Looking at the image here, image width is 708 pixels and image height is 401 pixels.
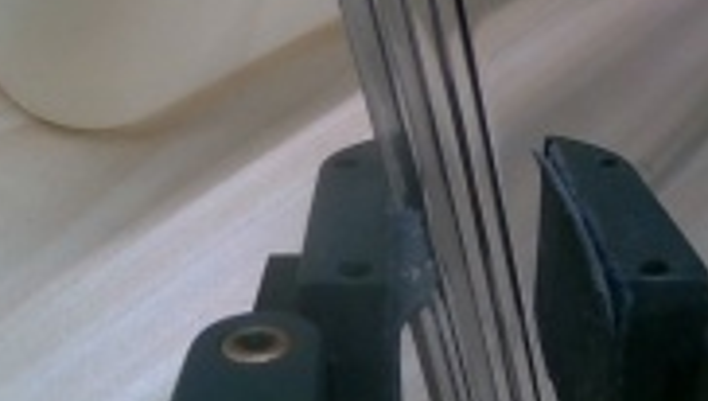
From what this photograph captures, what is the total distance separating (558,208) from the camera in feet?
0.311

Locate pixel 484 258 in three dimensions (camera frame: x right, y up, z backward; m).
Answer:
(0.014, -0.006, -0.088)

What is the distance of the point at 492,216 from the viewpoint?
8.7 cm

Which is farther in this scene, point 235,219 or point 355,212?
point 235,219

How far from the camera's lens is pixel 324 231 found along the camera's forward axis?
85 mm

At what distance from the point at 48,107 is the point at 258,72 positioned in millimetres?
60

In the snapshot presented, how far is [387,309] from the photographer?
0.252ft

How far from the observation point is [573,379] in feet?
0.293

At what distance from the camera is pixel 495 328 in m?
0.092

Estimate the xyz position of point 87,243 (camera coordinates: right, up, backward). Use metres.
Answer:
(-0.063, -0.010, -0.203)

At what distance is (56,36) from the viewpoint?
0.184 m

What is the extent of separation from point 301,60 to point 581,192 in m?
0.167

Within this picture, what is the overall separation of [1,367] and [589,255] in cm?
14.3

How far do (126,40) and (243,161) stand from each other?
4.9 centimetres

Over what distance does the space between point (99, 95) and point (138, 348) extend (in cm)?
6.2

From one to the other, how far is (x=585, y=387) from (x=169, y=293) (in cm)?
13.4

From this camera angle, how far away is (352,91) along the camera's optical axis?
0.249 m

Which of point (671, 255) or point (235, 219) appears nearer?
point (671, 255)

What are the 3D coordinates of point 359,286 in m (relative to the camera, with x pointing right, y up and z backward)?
(0.001, -0.008, -0.076)

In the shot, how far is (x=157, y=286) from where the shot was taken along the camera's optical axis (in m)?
0.202
